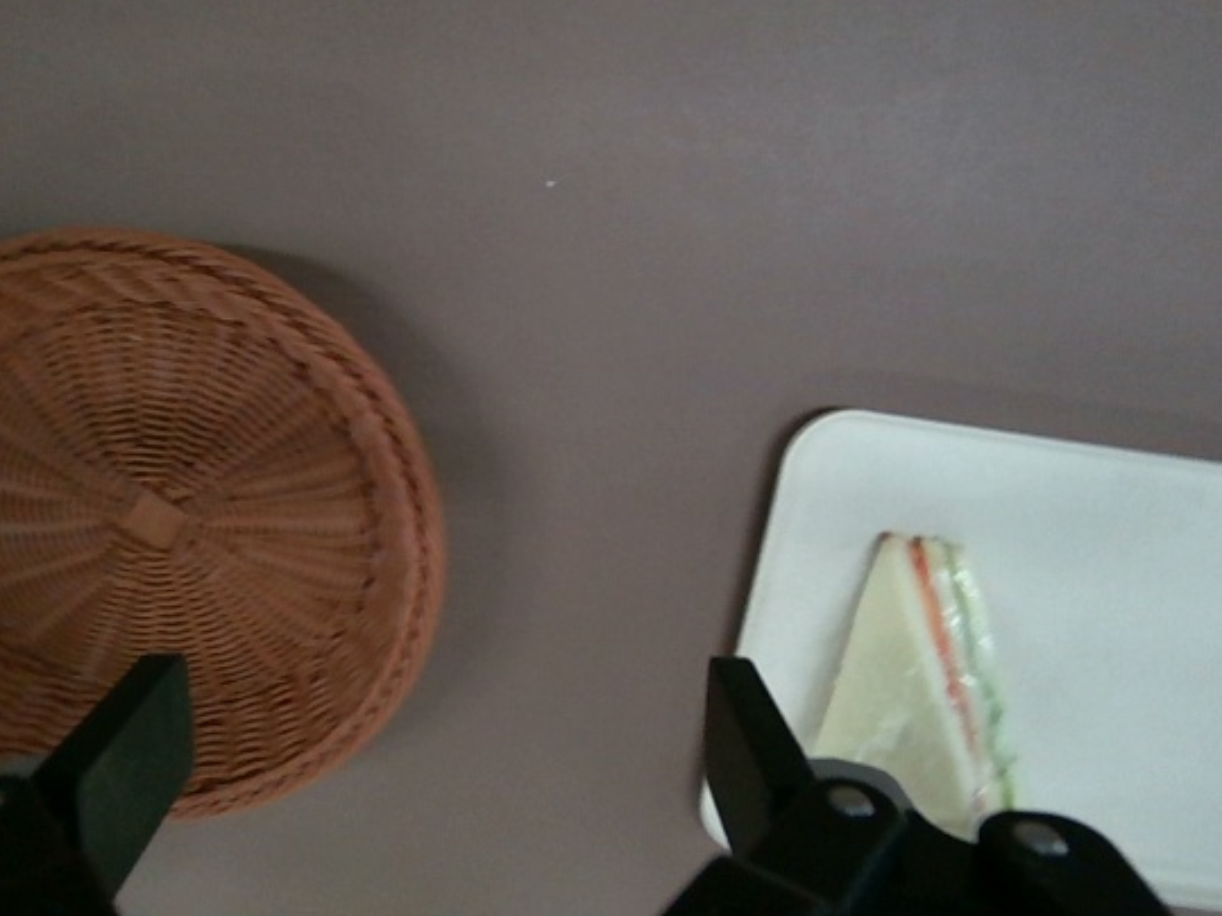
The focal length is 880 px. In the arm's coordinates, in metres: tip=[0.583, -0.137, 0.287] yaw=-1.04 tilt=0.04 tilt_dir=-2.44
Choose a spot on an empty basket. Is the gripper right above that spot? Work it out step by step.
Empty basket: pixel (132, 511)
Spot straight below the gripper: (488, 369)
Gap right in the picture ≈ -0.180 m
Gap up in the picture ≈ -0.068 m
Picture right, in the arm's axes = (cos(yaw), sin(yaw)) = (cos(-1.04), sin(-1.04)) = (0.506, -0.862)
Picture up, in the arm's axes = (-sin(yaw), cos(yaw)) = (0.862, 0.506)
Move = gap right × picture right + gap up × picture up = -0.180 × (0.506, -0.862) + (-0.068) × (0.862, 0.506) = (-0.150, 0.121) m
Target = tip + move = (0.583, -0.137) + (-0.150, 0.121) = (0.433, -0.016) m
Length of the move = √((-0.150)² + 0.121²) = 0.193 m
Lined up (within 0.02 m)? 0.193 ≥ 0.02, so no
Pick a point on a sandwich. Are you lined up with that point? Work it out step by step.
Sandwich: pixel (926, 679)
Spot straight below the gripper: (488, 369)
Gap right in the picture ≈ 0.213 m
Gap up in the picture ≈ -0.148 m
Picture right, in the arm's axes = (cos(yaw), sin(yaw)) = (cos(-1.04), sin(-1.04)) = (0.506, -0.862)
Picture up, in the arm's axes = (-sin(yaw), cos(yaw)) = (0.862, 0.506)
Move = gap right × picture right + gap up × picture up = 0.213 × (0.506, -0.862) + (-0.148) × (0.862, 0.506) = (-0.020, -0.258) m
Target = tip + move = (0.583, -0.137) + (-0.020, -0.258) = (0.563, -0.395) m
Length of the move = √((-0.020)² + (-0.258)²) = 0.259 m
Lined up (within 0.02 m)? 0.259 ≥ 0.02, so no
